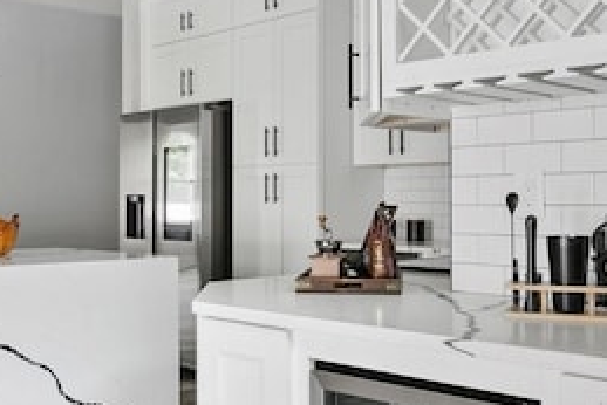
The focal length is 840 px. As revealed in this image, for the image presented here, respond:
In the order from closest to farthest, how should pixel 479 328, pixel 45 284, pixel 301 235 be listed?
pixel 479 328, pixel 45 284, pixel 301 235

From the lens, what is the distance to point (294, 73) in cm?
485

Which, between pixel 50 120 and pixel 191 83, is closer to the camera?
pixel 191 83

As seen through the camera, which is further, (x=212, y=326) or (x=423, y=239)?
(x=423, y=239)

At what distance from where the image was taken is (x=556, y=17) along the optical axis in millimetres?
1873

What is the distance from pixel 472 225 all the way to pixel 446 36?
520 mm

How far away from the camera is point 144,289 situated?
3457 mm

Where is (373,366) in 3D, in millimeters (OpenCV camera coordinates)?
(134, 320, 1653)

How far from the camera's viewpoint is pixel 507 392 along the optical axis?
1.46 meters

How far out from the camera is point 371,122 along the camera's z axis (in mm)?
2265

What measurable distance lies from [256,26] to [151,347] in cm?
231

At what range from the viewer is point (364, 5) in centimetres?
208

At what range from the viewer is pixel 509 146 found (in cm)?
221

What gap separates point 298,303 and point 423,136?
2725 mm

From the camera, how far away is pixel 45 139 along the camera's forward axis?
666 centimetres

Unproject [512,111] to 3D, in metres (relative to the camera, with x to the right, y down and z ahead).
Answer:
(0.53, -0.24, 2.21)

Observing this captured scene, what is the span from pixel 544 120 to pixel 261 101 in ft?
9.93

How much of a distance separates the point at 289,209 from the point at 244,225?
371 mm

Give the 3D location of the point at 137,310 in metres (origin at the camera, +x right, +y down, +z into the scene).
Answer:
(-0.69, 0.44, 3.43)

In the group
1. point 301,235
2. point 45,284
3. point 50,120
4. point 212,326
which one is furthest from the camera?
point 50,120

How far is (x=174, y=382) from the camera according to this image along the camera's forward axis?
3558 mm

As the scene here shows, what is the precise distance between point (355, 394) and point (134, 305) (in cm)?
191
